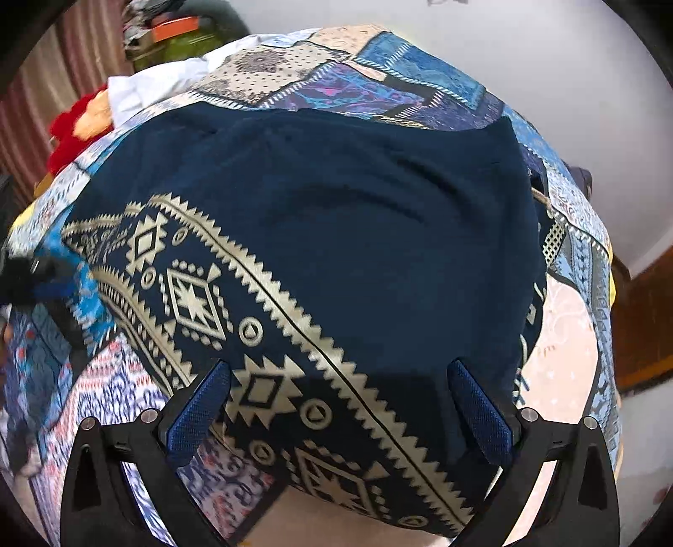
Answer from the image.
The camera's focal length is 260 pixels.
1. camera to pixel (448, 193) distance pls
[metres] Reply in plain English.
The camera is separated from pixel (448, 193) by 0.138 metres.
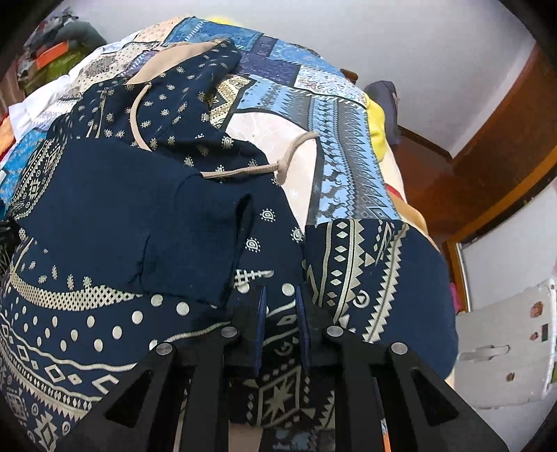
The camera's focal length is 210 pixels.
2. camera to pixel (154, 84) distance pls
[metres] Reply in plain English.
The camera is separated from pixel (154, 84) by 0.172 metres.
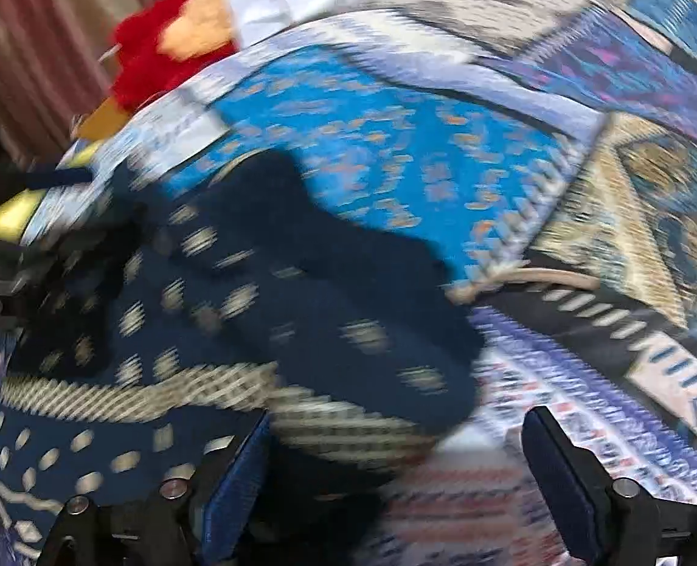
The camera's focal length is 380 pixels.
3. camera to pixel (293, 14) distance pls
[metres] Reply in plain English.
The camera is separated from pixel (293, 14) by 0.386 metres.
